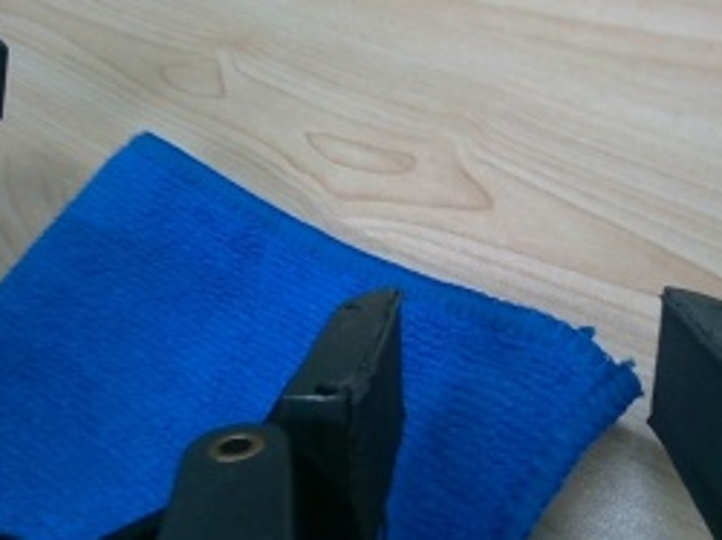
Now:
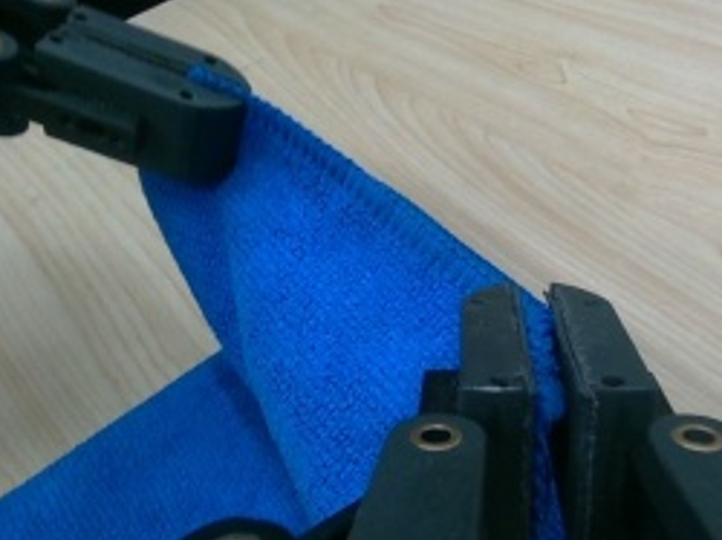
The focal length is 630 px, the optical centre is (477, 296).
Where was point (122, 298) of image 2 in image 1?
out of view
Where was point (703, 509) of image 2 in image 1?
on the gripper
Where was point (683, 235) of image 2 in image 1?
hidden
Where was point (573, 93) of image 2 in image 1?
[233, 115]
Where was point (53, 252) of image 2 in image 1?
out of view
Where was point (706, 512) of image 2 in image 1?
on the gripper
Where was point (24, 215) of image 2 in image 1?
out of view
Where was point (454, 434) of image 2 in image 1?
on the gripper
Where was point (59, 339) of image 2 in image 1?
out of view
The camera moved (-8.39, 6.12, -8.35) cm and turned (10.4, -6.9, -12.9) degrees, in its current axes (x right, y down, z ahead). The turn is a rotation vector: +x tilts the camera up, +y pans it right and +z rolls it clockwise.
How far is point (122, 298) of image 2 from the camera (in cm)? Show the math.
Match in image 1: out of view, so can't triangulate
Estimated depth ≈ 24.6 cm
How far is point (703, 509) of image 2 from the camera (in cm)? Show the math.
Match in image 1: it moves with the camera, so can't triangulate
Estimated depth ≈ 5.5 cm
